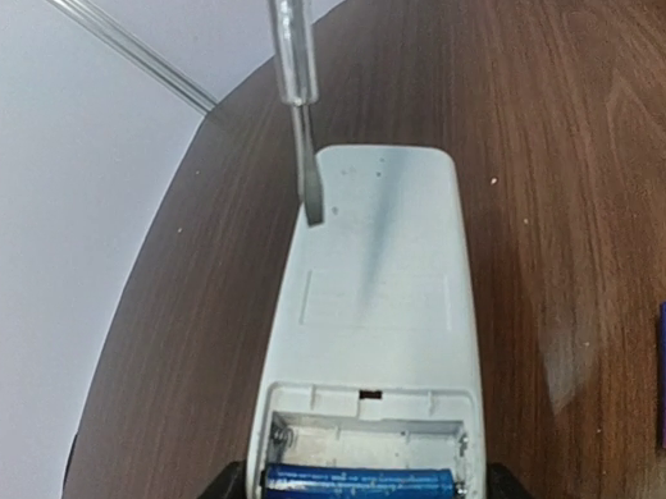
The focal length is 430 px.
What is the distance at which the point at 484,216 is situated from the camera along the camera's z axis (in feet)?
0.585

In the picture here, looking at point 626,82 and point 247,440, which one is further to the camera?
point 247,440

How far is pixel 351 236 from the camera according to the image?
0.127 m

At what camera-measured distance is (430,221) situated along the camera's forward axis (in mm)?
128

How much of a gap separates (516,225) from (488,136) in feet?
0.197

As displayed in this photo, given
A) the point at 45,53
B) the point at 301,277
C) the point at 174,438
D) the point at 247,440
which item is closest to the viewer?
the point at 301,277

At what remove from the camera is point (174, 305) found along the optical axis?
38.7 centimetres

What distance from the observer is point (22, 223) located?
51.8cm

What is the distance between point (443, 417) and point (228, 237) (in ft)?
1.002

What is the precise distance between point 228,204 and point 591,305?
348mm

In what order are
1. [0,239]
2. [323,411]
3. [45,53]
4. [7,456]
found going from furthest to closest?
1. [45,53]
2. [0,239]
3. [7,456]
4. [323,411]

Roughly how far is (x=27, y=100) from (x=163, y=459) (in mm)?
614

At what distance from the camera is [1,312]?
46.8 centimetres

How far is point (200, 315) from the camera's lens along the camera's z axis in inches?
13.09

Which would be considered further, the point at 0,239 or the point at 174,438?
the point at 0,239

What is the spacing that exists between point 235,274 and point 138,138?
50.3cm

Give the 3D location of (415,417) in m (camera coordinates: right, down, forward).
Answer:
(0.018, 0.038, 0.091)

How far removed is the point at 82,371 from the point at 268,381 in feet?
1.836

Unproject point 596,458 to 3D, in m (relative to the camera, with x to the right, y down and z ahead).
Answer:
(0.076, 0.061, 0.099)

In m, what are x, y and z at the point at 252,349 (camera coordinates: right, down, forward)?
(-0.049, 0.060, 0.254)

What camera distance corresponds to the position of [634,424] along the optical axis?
3.76 inches

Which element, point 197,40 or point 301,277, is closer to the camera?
point 301,277

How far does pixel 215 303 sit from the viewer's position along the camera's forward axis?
0.322m
